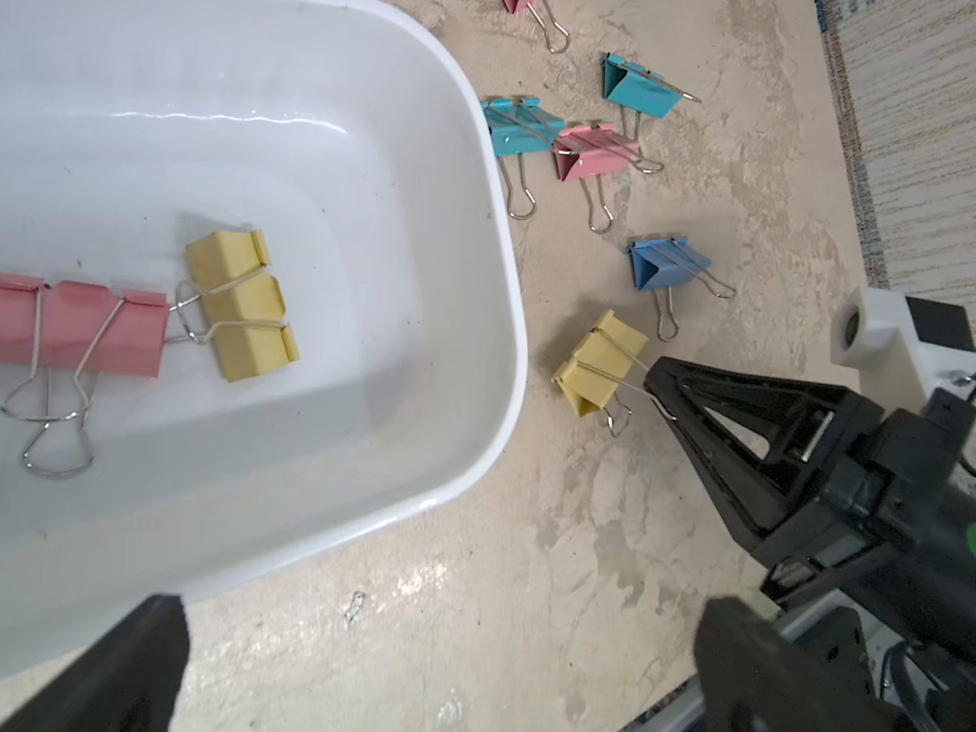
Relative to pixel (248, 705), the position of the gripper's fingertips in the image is higher.
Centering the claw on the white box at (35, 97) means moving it 13.6cm to the left and 6.7cm up.
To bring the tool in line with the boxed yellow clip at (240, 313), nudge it left.
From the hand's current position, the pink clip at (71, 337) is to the left.
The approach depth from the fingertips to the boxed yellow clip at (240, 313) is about 11.0cm.
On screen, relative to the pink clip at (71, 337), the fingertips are lower.
